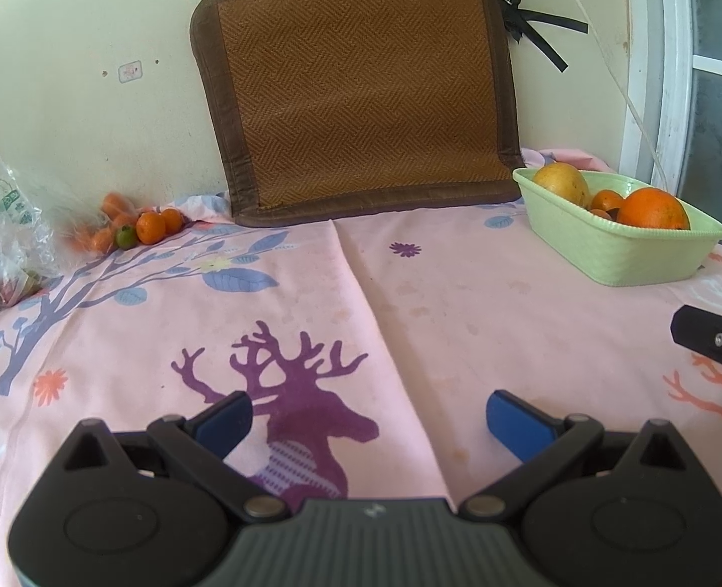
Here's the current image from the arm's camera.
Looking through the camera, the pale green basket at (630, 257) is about 21 centimeters away.
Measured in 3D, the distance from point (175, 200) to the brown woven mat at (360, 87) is 28 centimeters.
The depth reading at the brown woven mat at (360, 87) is 40 centimeters.
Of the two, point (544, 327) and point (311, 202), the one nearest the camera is point (544, 327).
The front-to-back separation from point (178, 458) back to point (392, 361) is 11 centimeters.
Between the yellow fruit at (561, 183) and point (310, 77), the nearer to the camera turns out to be the yellow fruit at (561, 183).
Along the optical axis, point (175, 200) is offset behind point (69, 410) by 28 centimeters.
